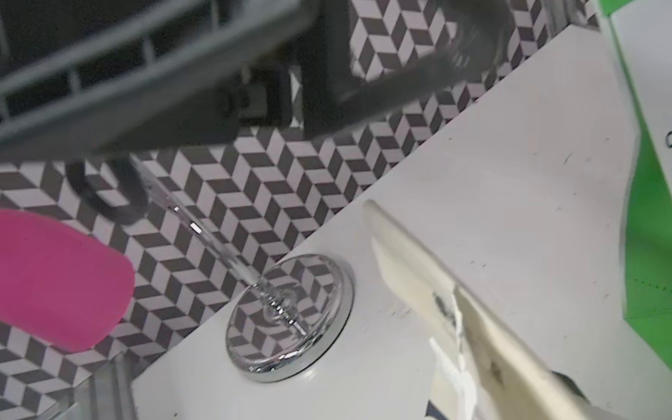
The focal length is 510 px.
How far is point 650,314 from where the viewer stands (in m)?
0.30

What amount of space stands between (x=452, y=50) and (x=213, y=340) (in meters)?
0.51

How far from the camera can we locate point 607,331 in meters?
0.35

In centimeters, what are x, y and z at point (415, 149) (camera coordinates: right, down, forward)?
(10.7, -6.8, 65.7)

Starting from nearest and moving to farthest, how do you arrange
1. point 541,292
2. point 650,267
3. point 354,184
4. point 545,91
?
point 650,267
point 541,292
point 545,91
point 354,184

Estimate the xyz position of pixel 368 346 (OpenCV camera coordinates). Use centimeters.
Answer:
(3.2, 12.0, 46.5)

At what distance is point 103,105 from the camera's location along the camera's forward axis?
0.353ft

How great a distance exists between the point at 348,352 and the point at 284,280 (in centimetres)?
12.3

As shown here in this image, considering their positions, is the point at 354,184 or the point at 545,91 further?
the point at 354,184

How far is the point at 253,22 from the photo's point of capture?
91 mm

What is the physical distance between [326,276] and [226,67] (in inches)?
17.63

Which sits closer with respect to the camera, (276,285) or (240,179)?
(276,285)

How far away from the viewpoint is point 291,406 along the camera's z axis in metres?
0.46

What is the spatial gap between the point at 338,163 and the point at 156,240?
22.6 cm

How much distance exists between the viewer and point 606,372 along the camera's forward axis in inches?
12.88

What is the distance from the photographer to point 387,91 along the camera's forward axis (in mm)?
156

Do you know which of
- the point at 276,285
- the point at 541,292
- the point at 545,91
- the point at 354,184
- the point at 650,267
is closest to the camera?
the point at 650,267

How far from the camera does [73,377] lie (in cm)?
66.4

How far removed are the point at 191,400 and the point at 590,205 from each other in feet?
1.44

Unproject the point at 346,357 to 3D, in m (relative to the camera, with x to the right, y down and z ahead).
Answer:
(0.012, 0.130, 0.468)

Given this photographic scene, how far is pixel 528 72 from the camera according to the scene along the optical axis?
661 mm

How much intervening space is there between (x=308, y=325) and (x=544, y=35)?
50.3 cm
